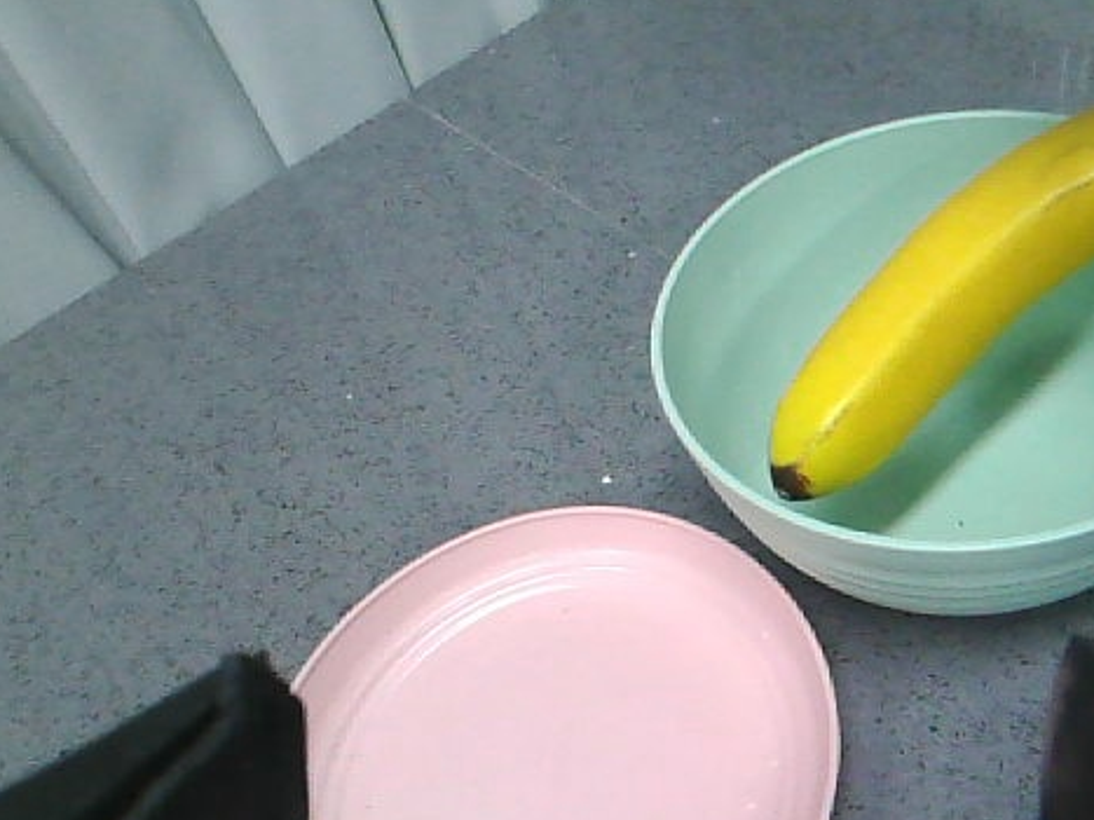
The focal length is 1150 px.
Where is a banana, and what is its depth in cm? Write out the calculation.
Pixel: (1043, 209)
Edges: (924, 223), (1015, 320)
Size in the image = sqrt((1015 - 924)^2 + (320 - 223)^2) = 133 px
Physical size: about 4.0 cm
Distance = focal length * physical size / size in the image = 1150 * 4.0 / 133 = 34.6 cm
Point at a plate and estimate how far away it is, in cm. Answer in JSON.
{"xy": [575, 713], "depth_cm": 40.5}
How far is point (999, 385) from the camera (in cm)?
44.4
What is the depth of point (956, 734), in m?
0.38
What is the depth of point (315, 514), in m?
0.50
